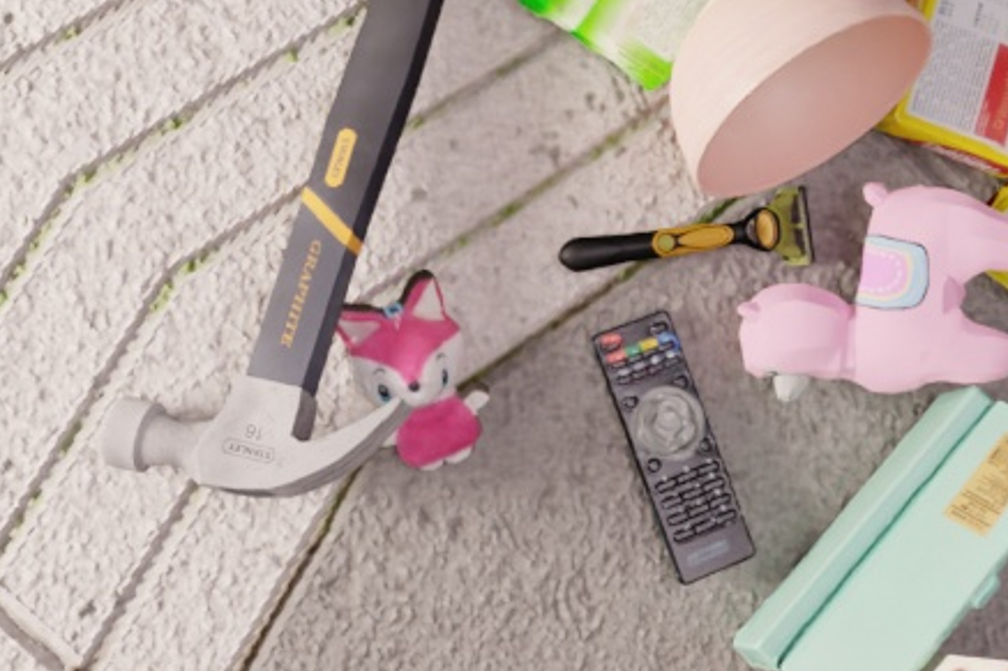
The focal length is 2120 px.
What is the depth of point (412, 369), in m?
1.050
